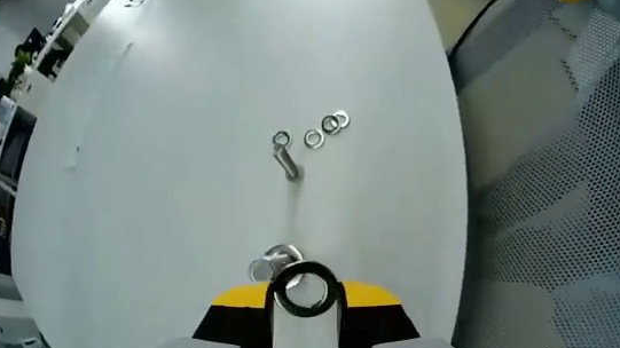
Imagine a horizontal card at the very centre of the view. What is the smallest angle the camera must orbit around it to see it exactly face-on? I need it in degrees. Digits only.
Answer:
19
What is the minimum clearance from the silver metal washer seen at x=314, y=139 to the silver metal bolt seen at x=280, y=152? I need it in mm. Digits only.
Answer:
28
